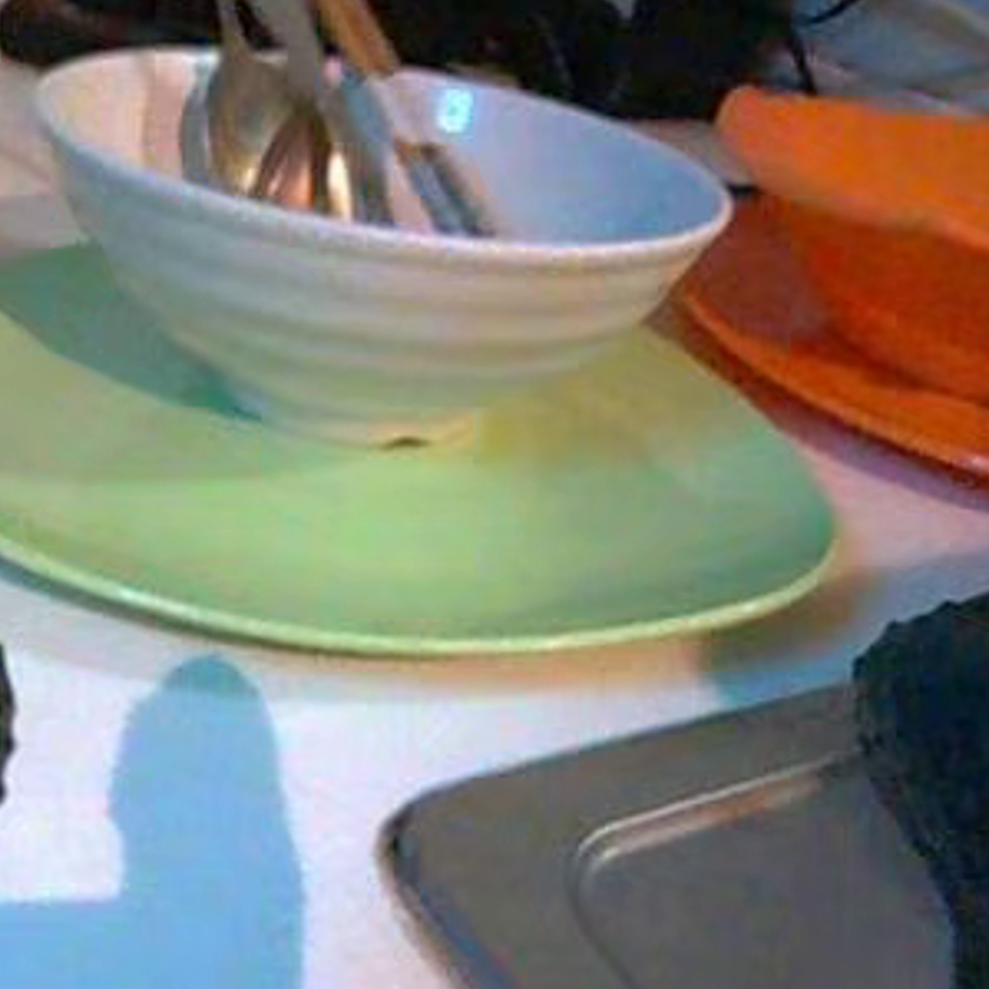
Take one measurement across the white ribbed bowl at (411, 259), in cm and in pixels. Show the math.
Actual size ≈ 12.2 cm
Edges: (84, 227), (670, 285)
Size in the image = √((670 − 84)² + (285 − 227)²) = 589 px
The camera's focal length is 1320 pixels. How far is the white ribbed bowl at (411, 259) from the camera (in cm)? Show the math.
Distance = focal length × actual size / size in the image = 1320 × 12.2 / 589 = 27.3 cm
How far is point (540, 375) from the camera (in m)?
0.279
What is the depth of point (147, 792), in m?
0.211
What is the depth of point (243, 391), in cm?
29.6
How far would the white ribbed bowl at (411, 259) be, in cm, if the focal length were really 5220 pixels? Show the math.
Distance = focal length × actual size / size in the image = 5220 × 12.2 / 589 = 108.1 cm
